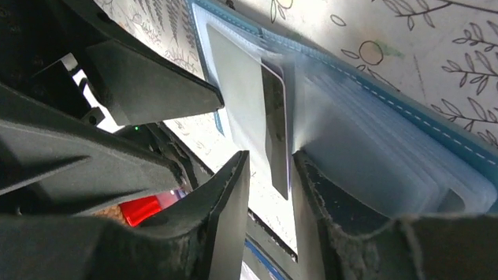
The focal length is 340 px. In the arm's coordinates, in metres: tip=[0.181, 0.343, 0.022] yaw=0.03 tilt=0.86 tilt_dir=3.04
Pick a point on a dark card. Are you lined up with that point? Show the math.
Dark card: at (275, 119)
Going straight down, the gripper lands at: (281, 149)
Gap right in the picture ~ -0.004 m
Gap up in the picture ~ 0.016 m
Picture right, in the arm's axes = (cos(yaw), sin(yaw)) = (cos(0.03), sin(0.03)) = (1.000, 0.030)
Picture up, in the arm's axes = (-sin(yaw), cos(yaw)) = (-0.030, 1.000)
Move = gap right * picture right + gap up * picture up = -0.004 * (1.000, 0.030) + 0.016 * (-0.030, 1.000) = (-0.004, 0.016) m
Goal = tip + move = (0.181, 0.343) + (-0.004, 0.016) = (0.177, 0.359) m
Distance to move = sqrt((-0.004)**2 + 0.016**2) = 0.016 m
Lined up (within 0.02 m)? 0.016 < 0.02, so yes
